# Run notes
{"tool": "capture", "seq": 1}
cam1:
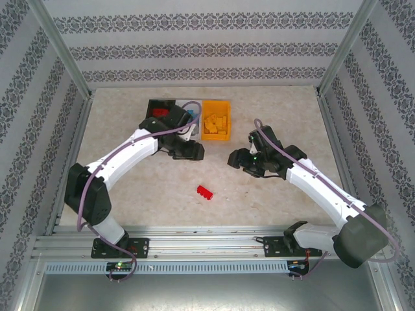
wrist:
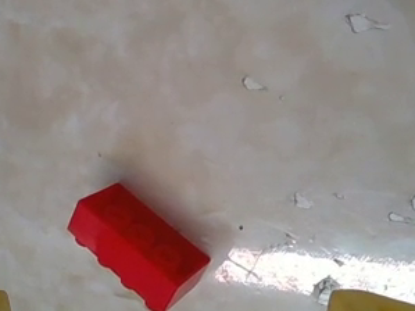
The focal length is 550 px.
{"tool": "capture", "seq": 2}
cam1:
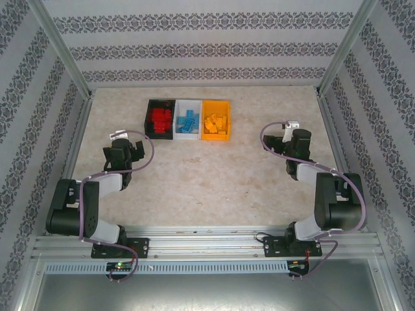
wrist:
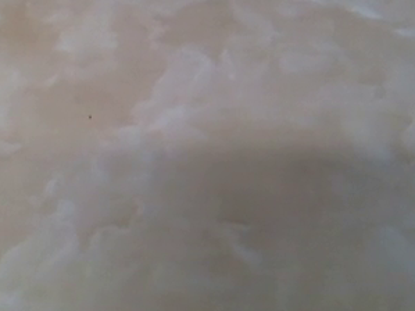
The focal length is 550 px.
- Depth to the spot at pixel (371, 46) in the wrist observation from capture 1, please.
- The camera is 21.0 cm from the spot at pixel (371, 46) in the wrist observation from capture 1.
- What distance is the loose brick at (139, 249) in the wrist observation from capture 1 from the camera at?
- That's 25.4 cm.
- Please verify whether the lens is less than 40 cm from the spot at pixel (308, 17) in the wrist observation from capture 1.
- Yes.
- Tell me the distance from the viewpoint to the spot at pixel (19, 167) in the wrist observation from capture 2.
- 21.0 cm.
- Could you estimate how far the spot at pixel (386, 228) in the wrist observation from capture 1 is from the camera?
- I'd estimate 22.5 cm.
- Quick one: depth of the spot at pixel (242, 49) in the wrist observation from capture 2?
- About 23.5 cm from the camera.
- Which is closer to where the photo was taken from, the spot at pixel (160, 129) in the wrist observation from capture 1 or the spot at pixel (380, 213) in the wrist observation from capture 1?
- Going with the spot at pixel (380, 213) in the wrist observation from capture 1.
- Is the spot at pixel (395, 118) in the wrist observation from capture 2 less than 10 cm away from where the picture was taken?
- No.
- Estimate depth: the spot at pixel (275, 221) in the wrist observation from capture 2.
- It's about 19.7 cm away.
